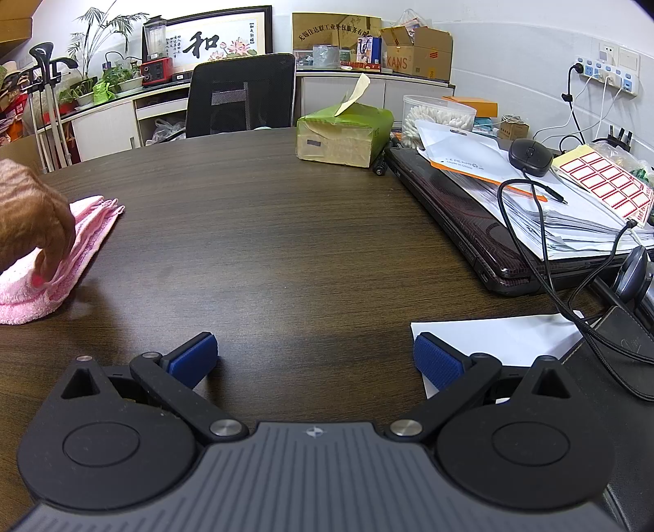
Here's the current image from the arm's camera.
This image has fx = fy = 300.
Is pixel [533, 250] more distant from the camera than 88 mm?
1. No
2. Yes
2
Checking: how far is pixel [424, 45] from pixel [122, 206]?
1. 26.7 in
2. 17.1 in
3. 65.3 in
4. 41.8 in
3
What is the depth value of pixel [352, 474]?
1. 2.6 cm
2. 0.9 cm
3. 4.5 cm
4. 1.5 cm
3
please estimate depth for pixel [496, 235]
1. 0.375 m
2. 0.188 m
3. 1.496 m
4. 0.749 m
2
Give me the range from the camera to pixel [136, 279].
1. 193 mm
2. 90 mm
1
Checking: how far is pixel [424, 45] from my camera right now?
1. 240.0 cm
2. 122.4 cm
2
